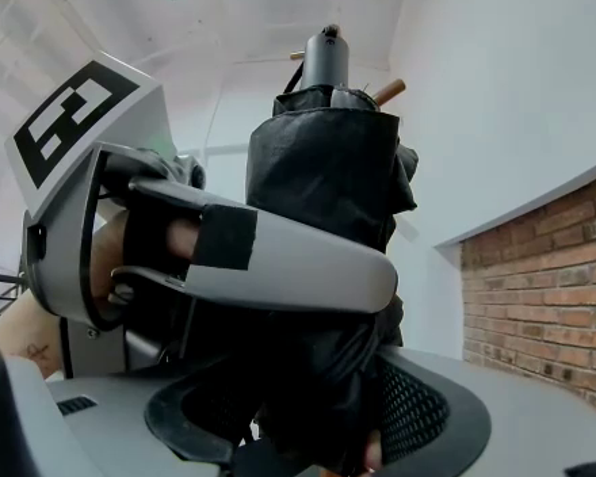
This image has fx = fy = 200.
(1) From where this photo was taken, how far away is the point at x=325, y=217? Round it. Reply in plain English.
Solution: The point at x=325, y=217 sits about 9 centimetres away.
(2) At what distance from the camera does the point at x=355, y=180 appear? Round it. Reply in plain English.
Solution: The point at x=355, y=180 sits about 9 centimetres away.
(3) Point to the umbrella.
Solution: x=331, y=182
